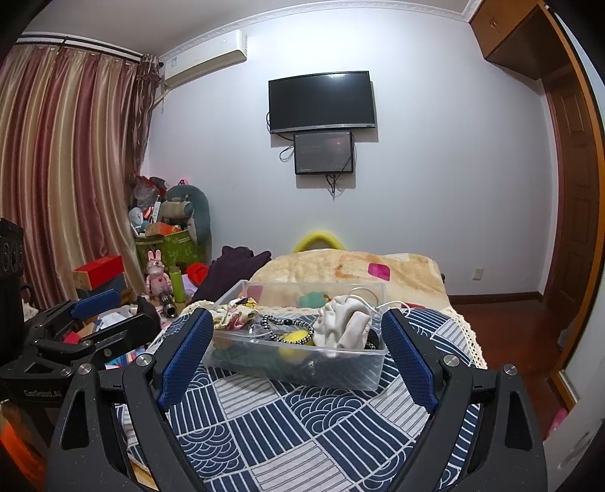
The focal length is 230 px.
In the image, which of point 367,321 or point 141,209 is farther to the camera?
point 141,209

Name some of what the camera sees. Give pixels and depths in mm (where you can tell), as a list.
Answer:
- dark purple garment (231,265): 925 mm
- wooden floor (511,322)
- clear plastic bin (340,369)
- black-and-white beaded band (289,326)
- blue-and-white patterned cloth (303,424): 204 mm
- beige blanket (378,269): 820 mm

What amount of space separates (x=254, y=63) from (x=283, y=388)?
206.8 centimetres

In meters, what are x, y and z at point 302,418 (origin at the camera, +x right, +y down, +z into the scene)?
(0.007, 0.185, 0.212)

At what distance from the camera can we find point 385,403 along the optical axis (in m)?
0.211

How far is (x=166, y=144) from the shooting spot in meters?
1.791

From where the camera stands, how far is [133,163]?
5.504ft

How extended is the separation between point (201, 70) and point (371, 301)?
7.300ft

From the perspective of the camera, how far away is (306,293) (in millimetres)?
403

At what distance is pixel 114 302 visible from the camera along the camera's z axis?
0.177m

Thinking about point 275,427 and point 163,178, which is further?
point 163,178

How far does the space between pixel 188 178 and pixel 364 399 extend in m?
2.063

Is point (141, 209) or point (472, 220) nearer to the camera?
point (472, 220)

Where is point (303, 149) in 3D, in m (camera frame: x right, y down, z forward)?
(0.051, -0.686, 1.466)

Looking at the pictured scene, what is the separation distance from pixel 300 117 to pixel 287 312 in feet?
4.682

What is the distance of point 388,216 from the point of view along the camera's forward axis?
151.8 cm

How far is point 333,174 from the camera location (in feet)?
5.041

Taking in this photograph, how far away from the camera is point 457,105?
1134 mm
